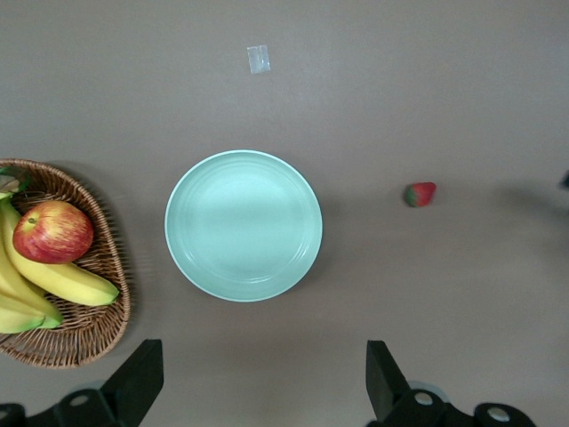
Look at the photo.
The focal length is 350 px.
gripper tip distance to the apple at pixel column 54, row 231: 33 centimeters
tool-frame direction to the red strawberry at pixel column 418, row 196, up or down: Up
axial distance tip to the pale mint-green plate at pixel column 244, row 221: 29 centimeters
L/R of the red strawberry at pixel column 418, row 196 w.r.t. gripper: Right
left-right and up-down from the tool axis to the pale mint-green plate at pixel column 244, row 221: Left: 5 centimeters; up: 3 centimeters
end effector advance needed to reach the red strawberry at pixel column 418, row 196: 30 centimeters
